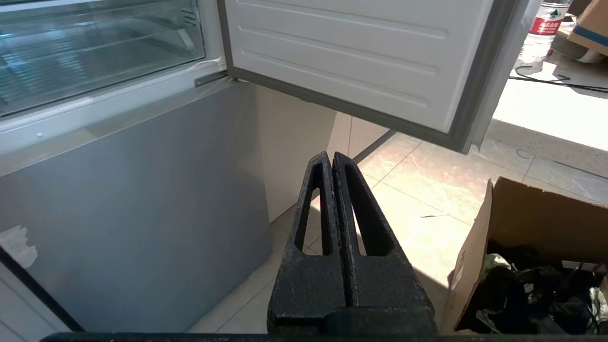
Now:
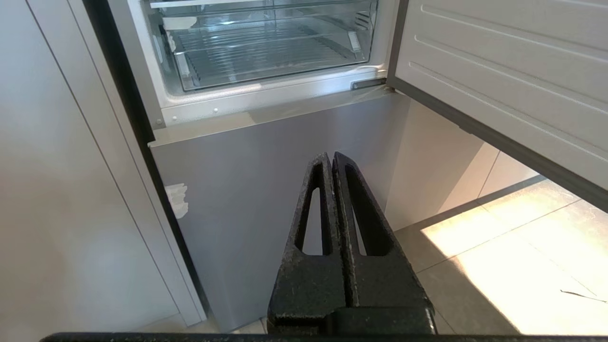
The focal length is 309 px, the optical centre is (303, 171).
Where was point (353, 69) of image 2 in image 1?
[191, 66]
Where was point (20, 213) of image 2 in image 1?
out of view
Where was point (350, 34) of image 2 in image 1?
[180, 32]
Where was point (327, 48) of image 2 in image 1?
[158, 48]
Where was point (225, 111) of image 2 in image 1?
[54, 133]
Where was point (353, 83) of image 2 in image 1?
[196, 80]
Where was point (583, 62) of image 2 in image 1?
[357, 31]
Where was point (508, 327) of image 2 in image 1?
hidden
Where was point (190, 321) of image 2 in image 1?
out of view
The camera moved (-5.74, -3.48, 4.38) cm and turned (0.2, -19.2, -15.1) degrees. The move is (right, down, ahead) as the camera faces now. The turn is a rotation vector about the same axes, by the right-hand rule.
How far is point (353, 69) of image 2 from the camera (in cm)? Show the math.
In image 1: (191, 66)
Lens distortion: small
Corrected for the turn = (191, 66) rotated by (-0.2, 19.2, 15.1) degrees = (327, 61)
Disparity in x = 327 - 353 = -26 px
Pixels from centre = 327 - 303 = 24 px
Depth = (focal length × move right - pixels from centre × move ahead) / disparity = (309 × (-5.74) - 24 × 4.38) / (-26) = (-1773.66 - 105.12) / (-26) = -1878.78 / (-26) = 72.3 cm
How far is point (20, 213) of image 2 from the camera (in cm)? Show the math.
In image 1: out of view, so can't triangulate
Depth ≈ 61.6 cm
